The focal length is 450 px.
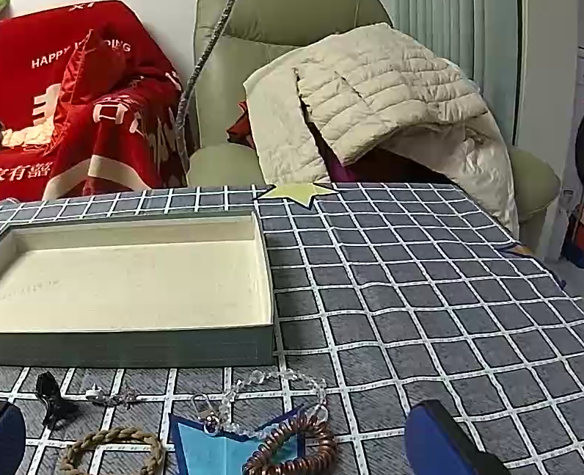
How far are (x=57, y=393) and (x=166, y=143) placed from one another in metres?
1.091

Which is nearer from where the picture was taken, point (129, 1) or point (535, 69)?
point (535, 69)

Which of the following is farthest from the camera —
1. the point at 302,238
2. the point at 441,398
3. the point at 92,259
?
the point at 302,238

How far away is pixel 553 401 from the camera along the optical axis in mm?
279

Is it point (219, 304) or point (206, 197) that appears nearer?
point (219, 304)

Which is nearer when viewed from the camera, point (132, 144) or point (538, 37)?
point (132, 144)

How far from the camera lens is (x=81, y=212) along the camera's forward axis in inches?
22.44

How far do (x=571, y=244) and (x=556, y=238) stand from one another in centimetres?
8.1

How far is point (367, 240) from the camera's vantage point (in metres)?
0.512

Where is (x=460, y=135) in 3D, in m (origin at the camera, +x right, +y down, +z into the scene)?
(0.372, -0.224, 0.923)

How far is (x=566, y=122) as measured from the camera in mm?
1371

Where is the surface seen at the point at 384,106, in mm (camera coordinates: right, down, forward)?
(176, -242, 808)

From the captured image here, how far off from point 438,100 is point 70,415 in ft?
2.872

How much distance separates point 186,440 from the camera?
9.73 inches

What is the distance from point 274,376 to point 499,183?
2.628 feet

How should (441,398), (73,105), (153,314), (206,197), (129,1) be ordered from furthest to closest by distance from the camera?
(129,1) > (73,105) > (206,197) > (153,314) > (441,398)

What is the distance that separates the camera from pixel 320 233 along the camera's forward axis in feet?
1.711

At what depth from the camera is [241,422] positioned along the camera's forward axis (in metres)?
0.263

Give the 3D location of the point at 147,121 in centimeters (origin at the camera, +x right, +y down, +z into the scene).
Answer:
(-37.8, -31.9, 114.7)

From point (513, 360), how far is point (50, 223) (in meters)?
0.487

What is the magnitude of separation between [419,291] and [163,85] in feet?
4.745

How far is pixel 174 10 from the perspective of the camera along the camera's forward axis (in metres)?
1.732

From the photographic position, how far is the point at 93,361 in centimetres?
29.5
